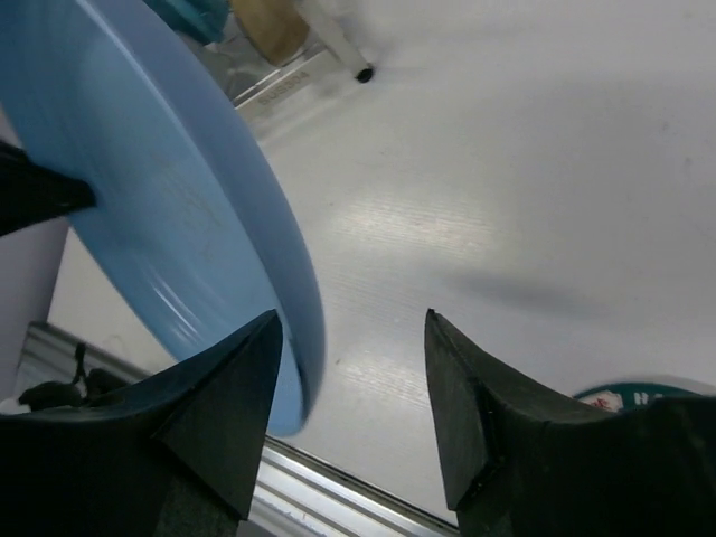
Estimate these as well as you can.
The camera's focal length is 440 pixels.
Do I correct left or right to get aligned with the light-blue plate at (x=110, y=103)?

left

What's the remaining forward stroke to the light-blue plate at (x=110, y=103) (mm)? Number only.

84

